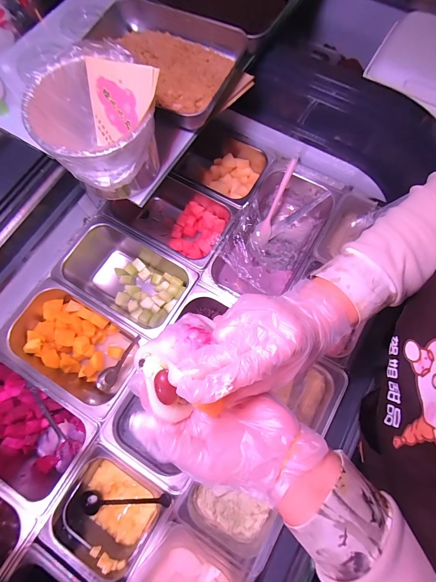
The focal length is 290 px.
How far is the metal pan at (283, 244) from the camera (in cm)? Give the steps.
Edges: (305, 177), (238, 294)
Real size: about 29.3 cm
Size in the image = sqrt((305 - 238)^2 + (294 - 177)^2) = 135 px
Distance = focal length * real size / size in the image = 290 * 29.3 / 135 = 62.9 cm
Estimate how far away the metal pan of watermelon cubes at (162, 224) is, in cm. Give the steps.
Edges: (109, 201), (210, 259)
Real size: about 26.0 cm
Size in the image = sqrt((210 - 109)^2 + (259 - 201)^2) = 116 px
Distance = focal length * real size / size in the image = 290 * 26.0 / 116 = 65.0 cm
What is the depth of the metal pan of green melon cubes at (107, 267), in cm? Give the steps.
Edges: (72, 248), (175, 319)
Real size: about 26.4 cm
Size in the image = sqrt((175 - 72)^2 + (319 - 248)^2) = 125 px
Distance = focal length * real size / size in the image = 290 * 26.4 / 125 = 61.2 cm
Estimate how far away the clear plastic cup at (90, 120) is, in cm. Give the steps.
Edges: (106, 40), (107, 199)
Real size: about 20.7 cm
Size in the image = sqrt((107 - 106)^2 + (199 - 40)^2) = 159 px
Distance = focal length * real size / size in the image = 290 * 20.7 / 159 = 37.8 cm
